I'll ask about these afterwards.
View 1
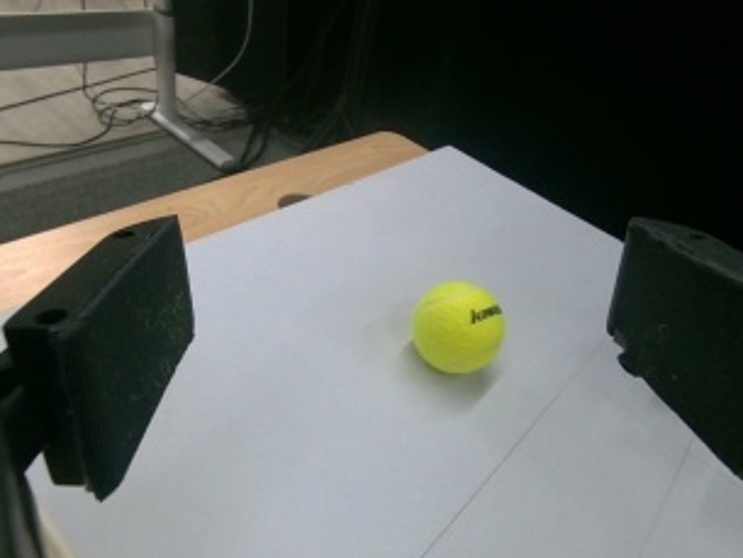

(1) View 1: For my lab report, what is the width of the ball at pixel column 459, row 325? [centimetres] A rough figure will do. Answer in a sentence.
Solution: It measures about 7 cm.
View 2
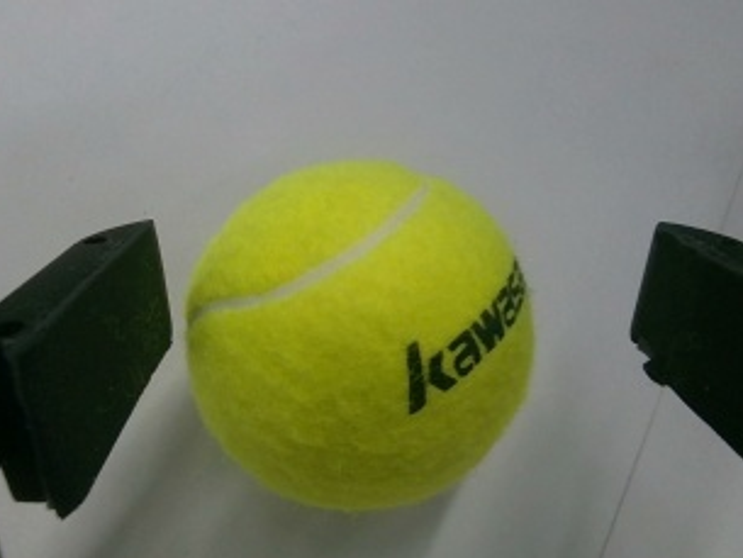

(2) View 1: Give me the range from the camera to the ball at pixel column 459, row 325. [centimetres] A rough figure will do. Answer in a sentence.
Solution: Its depth is about 35 cm.
